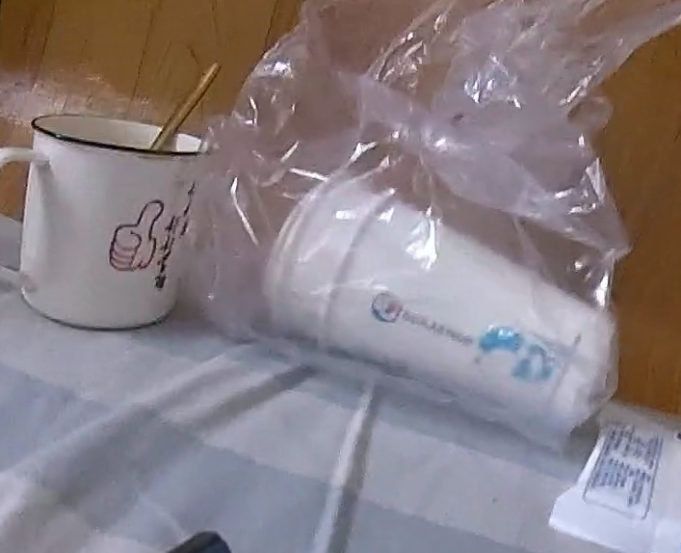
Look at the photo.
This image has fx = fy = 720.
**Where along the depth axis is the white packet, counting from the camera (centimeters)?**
27.1

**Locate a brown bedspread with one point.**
Not in the image

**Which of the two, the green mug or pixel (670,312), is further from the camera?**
Not in view

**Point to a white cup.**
(450,328)

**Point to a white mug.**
(93,231)

